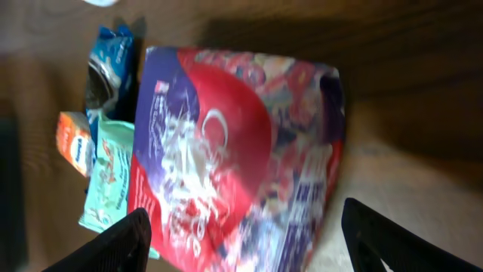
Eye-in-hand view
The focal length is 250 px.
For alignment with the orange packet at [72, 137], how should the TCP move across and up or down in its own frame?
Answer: Shift 18.4 cm left and 4.1 cm down.
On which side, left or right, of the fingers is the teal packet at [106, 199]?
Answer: That's left.
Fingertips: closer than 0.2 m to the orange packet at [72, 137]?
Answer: No.
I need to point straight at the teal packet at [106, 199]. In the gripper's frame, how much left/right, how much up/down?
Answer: Go 11.7 cm left and 6.9 cm down.
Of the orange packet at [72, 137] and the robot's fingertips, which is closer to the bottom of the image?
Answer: The robot's fingertips are closer to the bottom edge than the orange packet at [72, 137].
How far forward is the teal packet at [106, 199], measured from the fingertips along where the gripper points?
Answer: Roughly 9.9 cm.
